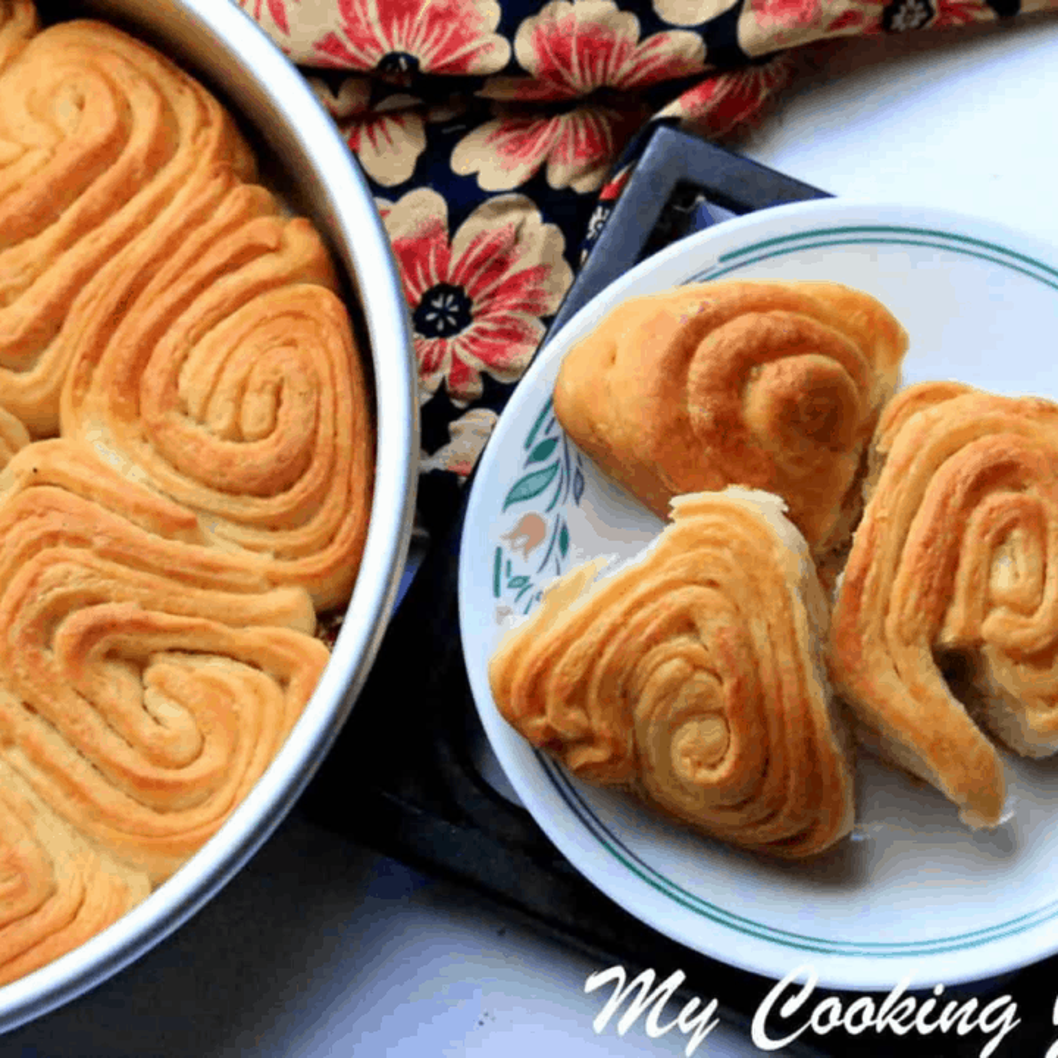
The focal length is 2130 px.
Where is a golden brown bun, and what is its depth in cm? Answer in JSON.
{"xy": [241, 396], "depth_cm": 48.8}
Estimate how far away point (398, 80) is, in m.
0.58
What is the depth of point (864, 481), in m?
0.53
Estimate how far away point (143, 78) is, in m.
0.51
